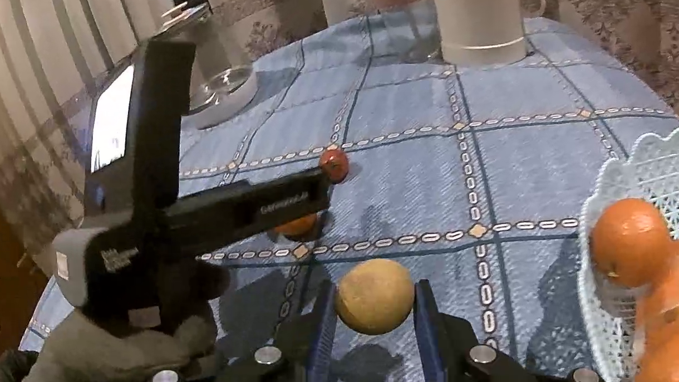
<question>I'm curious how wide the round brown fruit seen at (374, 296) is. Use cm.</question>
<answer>2.6 cm</answer>
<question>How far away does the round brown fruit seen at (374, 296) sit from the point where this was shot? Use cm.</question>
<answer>10.8 cm</answer>
